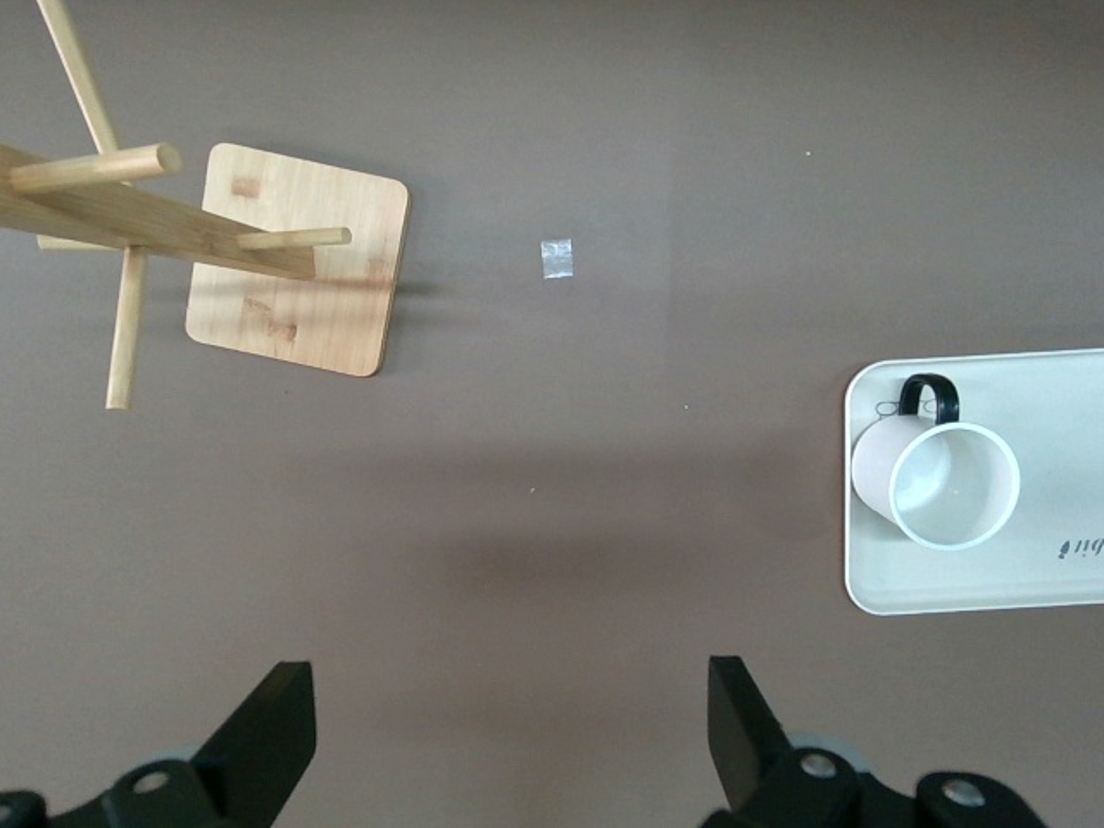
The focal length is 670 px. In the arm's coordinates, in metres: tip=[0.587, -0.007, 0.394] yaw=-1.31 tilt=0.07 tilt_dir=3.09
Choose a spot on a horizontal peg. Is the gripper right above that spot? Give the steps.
Horizontal peg: pixel (144, 163)
Going straight down, the gripper lands at: (554, 424)
Offset right in the image ≈ -0.122 m
Offset up in the image ≈ 0.138 m
Image right, in the arm's axes = (cos(yaw), sin(yaw)) = (cos(-1.31), sin(-1.31)) = (0.258, -0.966)
Image up, in the arm's axes = (-sin(yaw), cos(yaw)) = (0.966, 0.258)
Move = offset right × image right + offset up × image up = -0.122 × (0.258, -0.966) + 0.138 × (0.966, 0.258) = (0.102, 0.153) m
New position = tip + move = (0.587, -0.007) + (0.102, 0.153) = (0.689, 0.146) m
Distance to move = √(0.102² + 0.153²) = 0.184 m
Lined up (within 0.02 m)? 0.184 ≥ 0.02, so no
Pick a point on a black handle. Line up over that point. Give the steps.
Black handle: pixel (944, 388)
Going straight down, the gripper lands at: (554, 424)
Offset right in the image ≈ 0.287 m
Offset up in the image ≈ 0.032 m
Image right, in the arm's axes = (cos(yaw), sin(yaw)) = (cos(-1.31), sin(-1.31)) = (0.258, -0.966)
Image up, in the arm's axes = (-sin(yaw), cos(yaw)) = (0.966, 0.258)
Move = offset right × image right + offset up × image up = 0.287 × (0.258, -0.966) + 0.032 × (0.966, 0.258) = (0.105, -0.269) m
New position = tip + move = (0.587, -0.007) + (0.105, -0.269) = (0.692, -0.276) m
Distance to move = √(0.105² + (-0.269)²) = 0.289 m
Lined up already (within 0.02 m)? 0.289 ≥ 0.02, so no
